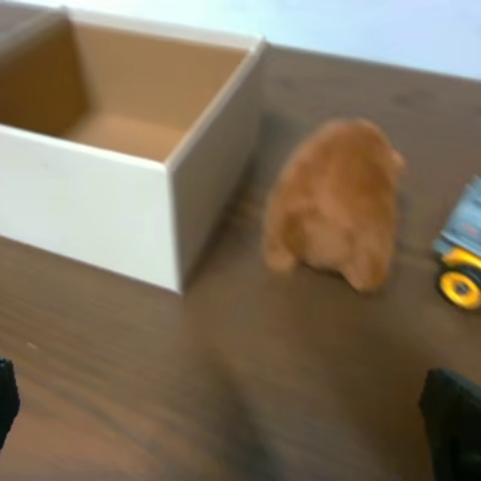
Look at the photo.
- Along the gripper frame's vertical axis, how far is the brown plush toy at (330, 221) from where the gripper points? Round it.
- Down: 3 cm
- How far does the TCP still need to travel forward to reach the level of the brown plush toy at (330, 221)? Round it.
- Approximately 17 cm
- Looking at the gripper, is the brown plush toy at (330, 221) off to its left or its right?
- Right
